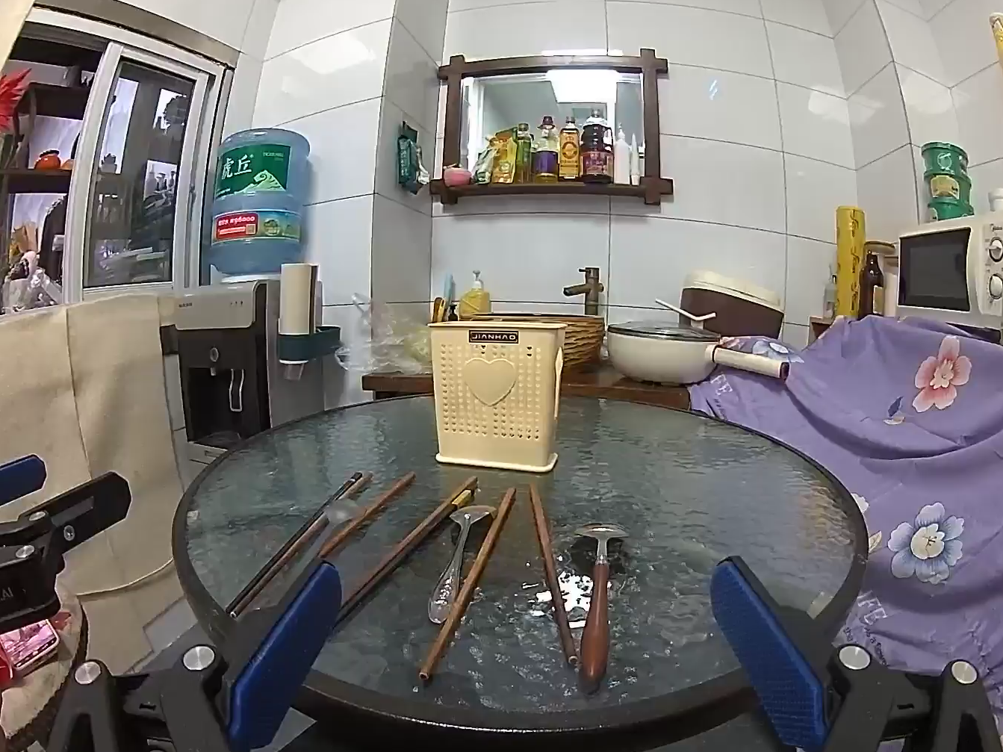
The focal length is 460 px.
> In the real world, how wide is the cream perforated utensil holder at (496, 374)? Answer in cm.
13.6
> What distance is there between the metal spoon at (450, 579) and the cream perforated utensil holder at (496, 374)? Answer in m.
0.243
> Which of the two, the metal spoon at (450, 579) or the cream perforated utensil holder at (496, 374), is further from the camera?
cream perforated utensil holder
